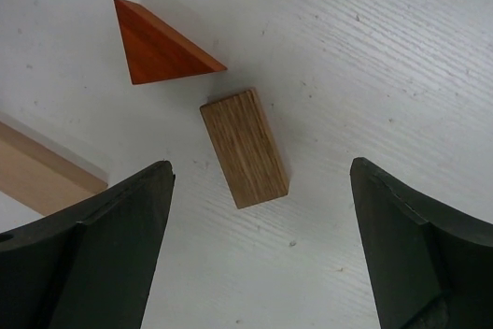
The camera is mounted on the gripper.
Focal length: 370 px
Query: The arm must reach the orange triangle, starting from the shorter tan rectangular wooden block at [236, 123]; which direction across the image is that, right or left?
Result: Left
Query: To grab the orange triangle, should the gripper move toward the right or left side of the image?
Result: Left
Query: Suppose the image is cut down the middle and the two halves trade places. Would the long pale tan wooden block at [12, 163] then sit in the right-hand half?
Result: Yes
Query: If the photo is cropped starting at the upper edge, would the shorter tan rectangular wooden block at [236, 123] be removed before the orange triangle?
Result: No
Query: Holding the long pale tan wooden block at [12, 163] still, which way must the gripper be shifted, right or left as the camera sees it, to end up at the long pale tan wooden block at [12, 163]?
Result: Left
Query: Cropping slivers off the image's upper edge, which object is lost sooner, the orange triangle or the long pale tan wooden block at [12, 163]?
Result: The orange triangle
